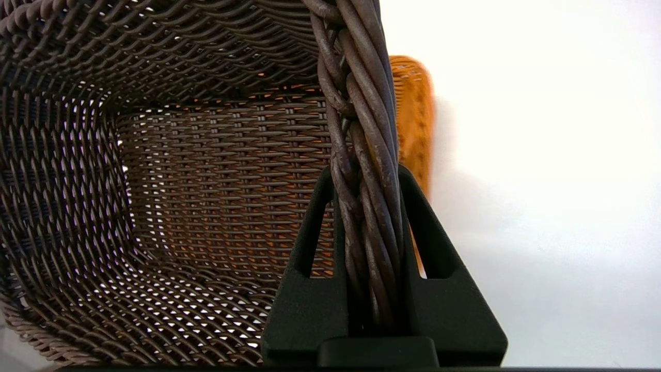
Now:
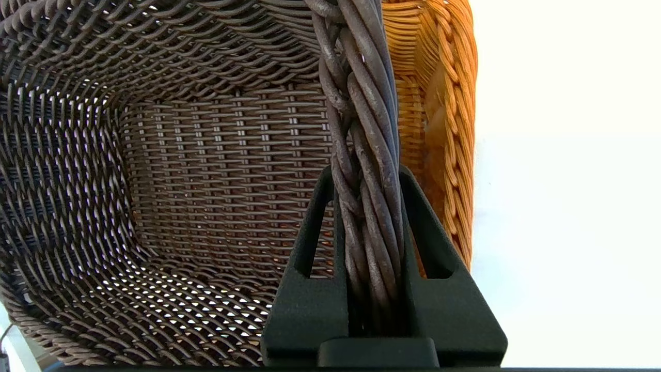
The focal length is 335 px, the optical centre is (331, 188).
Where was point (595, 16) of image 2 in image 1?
[510, 106]
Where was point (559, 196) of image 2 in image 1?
[491, 226]
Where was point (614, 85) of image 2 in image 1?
[524, 150]
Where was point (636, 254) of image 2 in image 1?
[544, 271]
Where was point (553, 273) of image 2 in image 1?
[488, 287]
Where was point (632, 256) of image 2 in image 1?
[541, 272]
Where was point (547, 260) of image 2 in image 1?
[484, 276]
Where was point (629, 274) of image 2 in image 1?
[540, 287]
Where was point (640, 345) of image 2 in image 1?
[549, 345]
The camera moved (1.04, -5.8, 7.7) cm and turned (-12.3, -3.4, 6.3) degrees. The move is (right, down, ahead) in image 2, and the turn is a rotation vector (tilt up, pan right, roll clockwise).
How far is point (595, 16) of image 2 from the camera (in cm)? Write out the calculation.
Same point in image 1: (510, 106)
Lens distortion: small
With the camera's turn undone = (510, 106) rotated by (12.3, 3.4, -6.3) degrees = (538, -4)
Parallax in x = 538 - 595 = -57 px
Pixels from centre = 538 - 331 = 207 px
Depth = (focal length * move right - pixels from centre * move ahead) / parallax = (335 * 1.04 - 207 * 7.7) / (-57) = (348.4 - 1593.9) / (-57) = -1245.5 / (-57) = 21.9 cm
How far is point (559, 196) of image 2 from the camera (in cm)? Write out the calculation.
Same point in image 1: (491, 226)
Lens distortion: small
With the camera's turn undone = (491, 226) rotated by (12.3, 3.4, -6.3) degrees = (516, 134)
Parallax in y = 134 - 196 = -62 px
Pixels from centre = 134 - 188 = -54 px
Depth = (focal length * move down - pixels from centre * move ahead) / parallax = (335 * (-5.8) - (-54) * 7.7) / (-62) = (-1943 - (-415.8)) / (-62) = -1527.2 / (-62) = 24.6 cm
